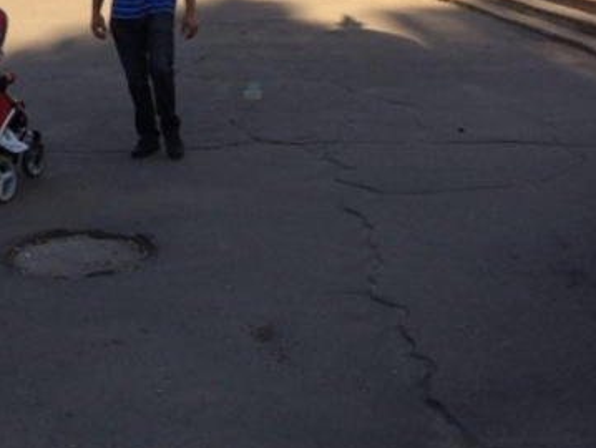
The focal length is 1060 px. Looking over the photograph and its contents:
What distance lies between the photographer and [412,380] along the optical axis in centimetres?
439

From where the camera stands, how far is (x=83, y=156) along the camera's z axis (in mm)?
7980

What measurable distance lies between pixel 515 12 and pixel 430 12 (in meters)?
1.71

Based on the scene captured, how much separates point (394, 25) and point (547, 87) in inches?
201

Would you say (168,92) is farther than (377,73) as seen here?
No

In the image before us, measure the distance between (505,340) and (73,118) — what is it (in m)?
5.54

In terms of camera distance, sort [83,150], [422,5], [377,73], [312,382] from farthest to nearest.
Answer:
[422,5] > [377,73] > [83,150] > [312,382]

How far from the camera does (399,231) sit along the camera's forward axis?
6251 millimetres

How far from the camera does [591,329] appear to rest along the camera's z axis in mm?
4861

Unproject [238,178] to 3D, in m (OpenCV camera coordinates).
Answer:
(-0.41, -0.31, 7.36)

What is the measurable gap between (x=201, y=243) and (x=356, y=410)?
7.05 ft

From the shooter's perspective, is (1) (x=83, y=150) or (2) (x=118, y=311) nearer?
(2) (x=118, y=311)

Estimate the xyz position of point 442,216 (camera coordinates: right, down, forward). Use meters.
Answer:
(0.87, -0.04, 6.52)

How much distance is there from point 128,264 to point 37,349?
1.16 m

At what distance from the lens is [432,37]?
1421 cm

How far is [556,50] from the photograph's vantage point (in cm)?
1296

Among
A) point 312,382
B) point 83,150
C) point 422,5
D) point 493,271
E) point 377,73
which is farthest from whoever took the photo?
point 422,5

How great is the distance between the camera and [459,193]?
7001 mm

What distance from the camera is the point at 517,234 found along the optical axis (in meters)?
6.17

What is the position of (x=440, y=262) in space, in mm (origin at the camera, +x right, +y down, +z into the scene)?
(762, 210, 5733)

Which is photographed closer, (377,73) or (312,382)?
(312,382)

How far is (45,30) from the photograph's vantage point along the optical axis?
15.0 meters

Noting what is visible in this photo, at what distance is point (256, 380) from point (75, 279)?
60.8 inches
